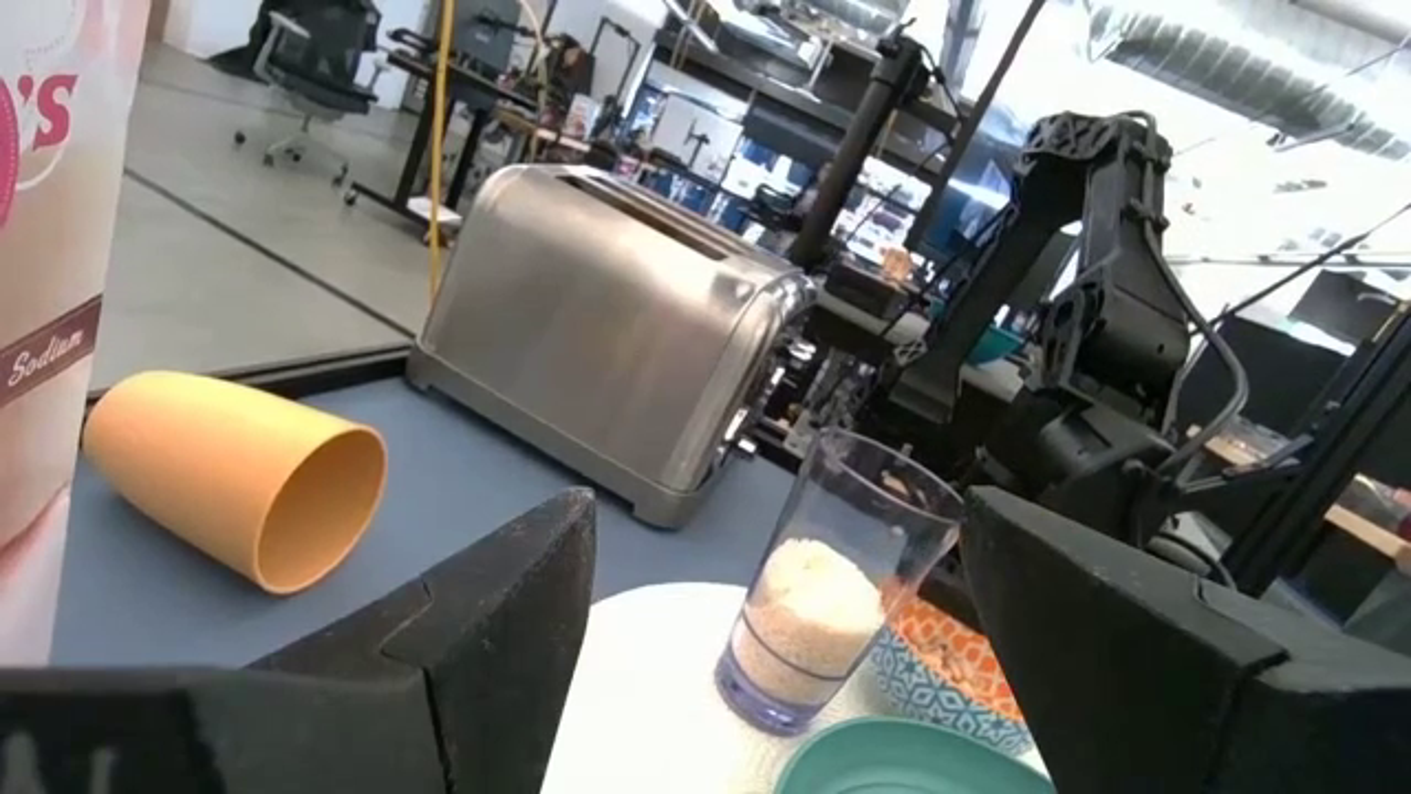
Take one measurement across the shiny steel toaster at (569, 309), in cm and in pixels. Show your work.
Real span ~ 24.4 cm
Edge pixels: (454, 244), (746, 409)
Span in the image = sqrt((746 - 454)**2 + (409 - 244)**2) = 335 px
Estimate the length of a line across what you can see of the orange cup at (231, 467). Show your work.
Real span ~ 7.4 cm
Edge pixels: (202, 551), (259, 388)
Span in the image = sqrt((259 - 202)**2 + (551 - 388)**2) = 173 px
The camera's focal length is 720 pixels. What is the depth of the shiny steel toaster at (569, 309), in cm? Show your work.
Distance = focal length * real span / span in the image = 720 * 24.4 / 335 = 52.4 cm
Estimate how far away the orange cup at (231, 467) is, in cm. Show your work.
Distance = focal length * real span / span in the image = 720 * 7.4 / 173 = 30.8 cm
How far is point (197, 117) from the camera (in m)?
4.414
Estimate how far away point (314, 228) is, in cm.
364.5
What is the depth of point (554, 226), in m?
0.506
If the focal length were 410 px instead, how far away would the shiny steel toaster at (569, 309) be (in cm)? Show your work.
Distance = focal length * real span / span in the image = 410 * 24.4 / 335 = 29.9 cm
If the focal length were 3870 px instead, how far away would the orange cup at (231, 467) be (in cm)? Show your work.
Distance = focal length * real span / span in the image = 3870 * 7.4 / 173 = 165.5 cm
